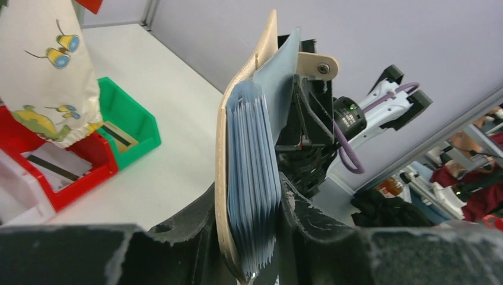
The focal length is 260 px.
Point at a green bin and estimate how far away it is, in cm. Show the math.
Position in the image: (123, 112)
Endpoints: (100, 78), (143, 155)
Size in the image = √((143 − 100)² + (155 − 78)²) = 88 px
Real size ≈ 18.6 cm
Depth = focal length × real size / size in the image = 260 × 18.6 / 88 = 55.0 cm
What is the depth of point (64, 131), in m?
0.358
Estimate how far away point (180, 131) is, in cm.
67.4
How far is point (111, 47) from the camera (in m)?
0.741
